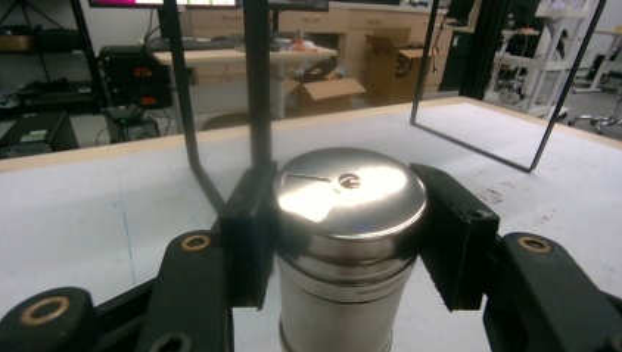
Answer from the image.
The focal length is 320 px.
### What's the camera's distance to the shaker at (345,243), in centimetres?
Approximately 6.2 centimetres.

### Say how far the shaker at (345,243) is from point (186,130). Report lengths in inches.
Close to 12.8 inches.

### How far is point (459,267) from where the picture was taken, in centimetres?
It's about 7.1 centimetres away.

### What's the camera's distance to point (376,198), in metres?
0.072 metres or so.

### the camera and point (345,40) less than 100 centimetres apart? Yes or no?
No

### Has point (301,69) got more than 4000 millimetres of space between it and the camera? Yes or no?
No

